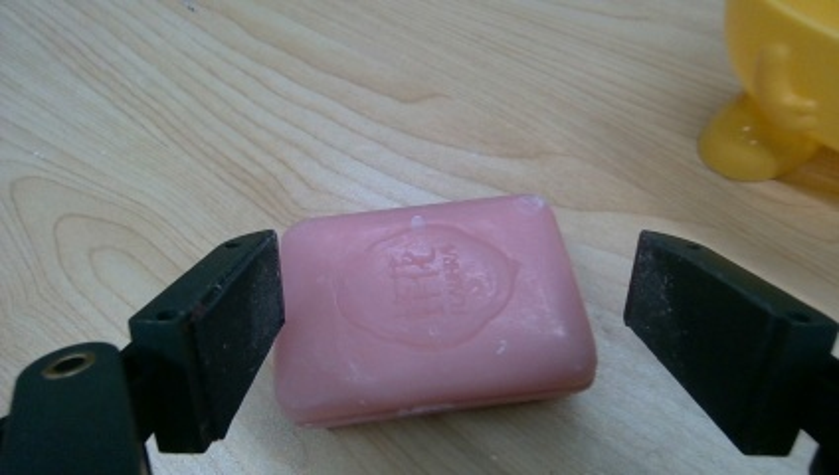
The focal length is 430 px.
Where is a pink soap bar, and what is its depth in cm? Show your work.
Pixel: (438, 321)
Endpoints: (284, 326), (577, 292)
Apparent size = sqrt((577 - 284)^2 + (326 - 292)^2) = 295 px
Actual size ≈ 7.1 cm
Depth = focal length * actual size / apparent size = 430 * 7.1 / 295 = 10.3 cm
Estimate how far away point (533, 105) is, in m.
0.17
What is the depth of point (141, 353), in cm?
6.2
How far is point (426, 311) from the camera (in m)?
0.10
